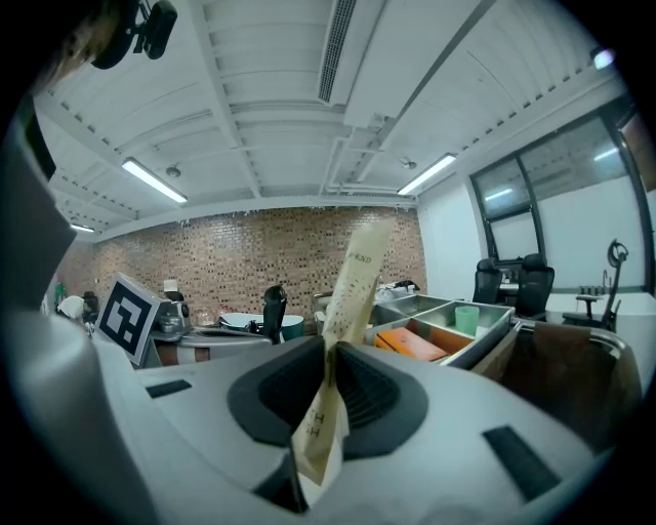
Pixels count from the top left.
The image puts the point at <223, 311> at a depth of 2.3m.
The image puts the long flat beige paper packet near <354, 286> at a depth of 0.1m.
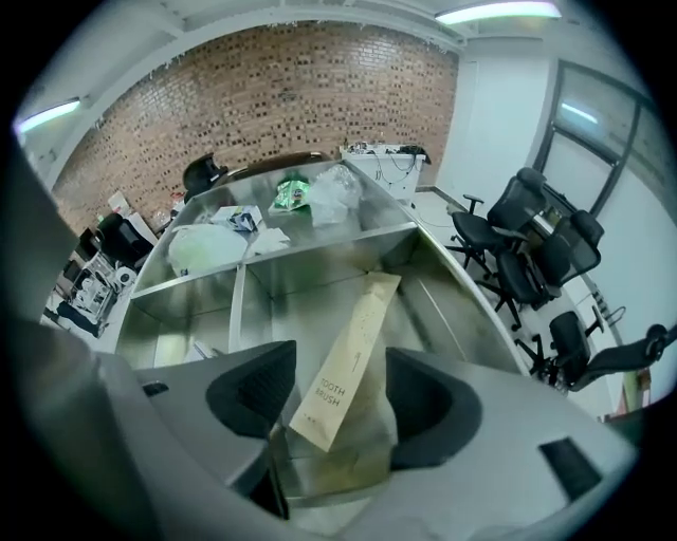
The image puts the point at <342, 247> at a depth of 0.2m.
The image puts the point at <298, 151> at a depth of 1.7m.
